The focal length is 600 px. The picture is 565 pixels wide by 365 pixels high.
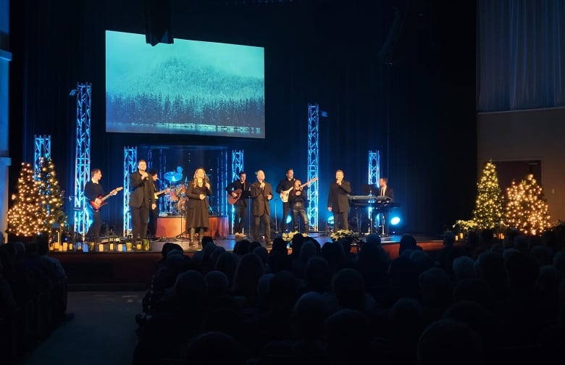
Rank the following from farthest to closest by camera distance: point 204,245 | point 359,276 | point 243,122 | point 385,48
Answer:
point 243,122 → point 385,48 → point 204,245 → point 359,276

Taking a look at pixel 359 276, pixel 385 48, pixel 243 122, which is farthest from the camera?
pixel 243 122

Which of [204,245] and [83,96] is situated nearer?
[204,245]

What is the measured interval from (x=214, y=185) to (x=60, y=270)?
832 cm

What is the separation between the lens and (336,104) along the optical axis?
56.3ft

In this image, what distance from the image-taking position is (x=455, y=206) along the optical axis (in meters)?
16.7

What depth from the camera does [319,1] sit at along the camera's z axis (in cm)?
1689

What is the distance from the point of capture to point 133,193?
12203mm

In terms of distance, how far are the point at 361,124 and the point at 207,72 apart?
4729mm

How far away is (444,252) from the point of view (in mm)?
6562

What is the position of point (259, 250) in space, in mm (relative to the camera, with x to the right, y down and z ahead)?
(-233, 700, 6121)

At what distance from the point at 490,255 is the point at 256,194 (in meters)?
8.53

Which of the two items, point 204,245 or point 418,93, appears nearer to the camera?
point 204,245

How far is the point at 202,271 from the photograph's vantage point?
6.09 metres

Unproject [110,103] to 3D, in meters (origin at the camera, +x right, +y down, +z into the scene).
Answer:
(-4.23, -1.95, 14.73)

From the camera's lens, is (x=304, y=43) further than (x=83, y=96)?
Yes

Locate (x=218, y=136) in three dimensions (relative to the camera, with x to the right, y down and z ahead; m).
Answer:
(-1.70, -1.22, 15.90)

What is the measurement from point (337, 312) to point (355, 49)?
15256 millimetres

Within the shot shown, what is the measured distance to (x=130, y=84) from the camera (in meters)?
14.9

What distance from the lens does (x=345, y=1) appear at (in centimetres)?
1695

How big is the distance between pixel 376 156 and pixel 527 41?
204 inches

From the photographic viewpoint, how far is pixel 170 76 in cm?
1524

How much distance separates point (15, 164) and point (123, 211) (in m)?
2.95
